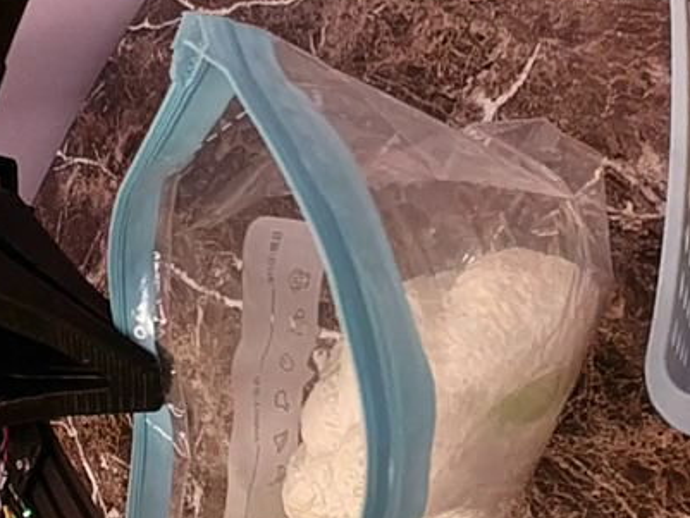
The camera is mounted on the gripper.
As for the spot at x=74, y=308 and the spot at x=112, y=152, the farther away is the spot at x=112, y=152.
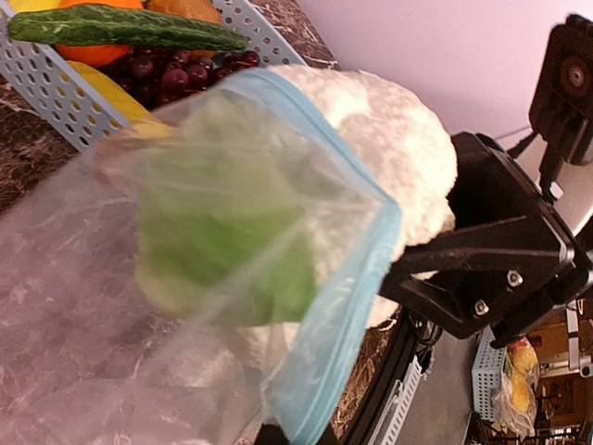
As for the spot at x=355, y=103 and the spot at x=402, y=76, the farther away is the spot at x=402, y=76.
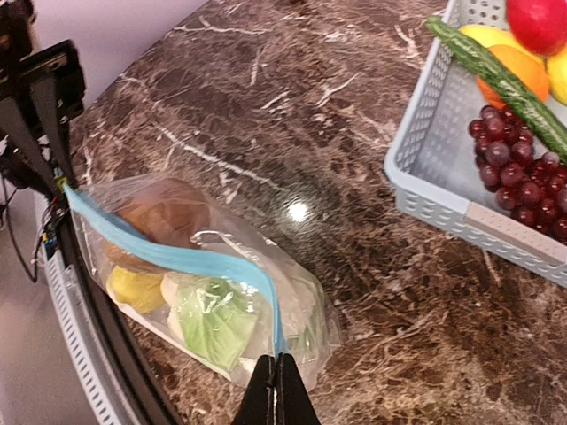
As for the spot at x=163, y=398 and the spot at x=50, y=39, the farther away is the spot at x=50, y=39.
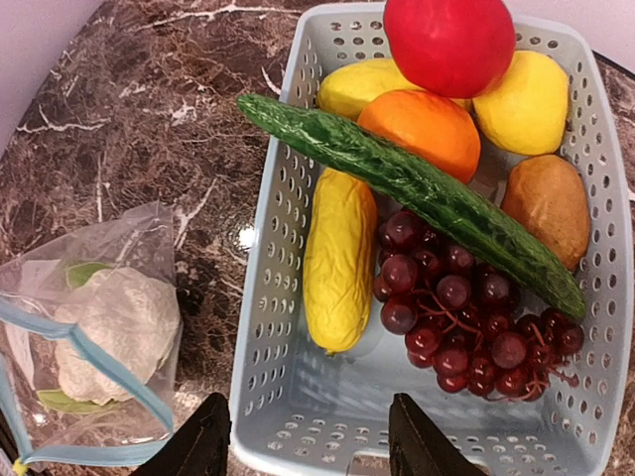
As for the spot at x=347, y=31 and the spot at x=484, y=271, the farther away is the spot at x=347, y=31.
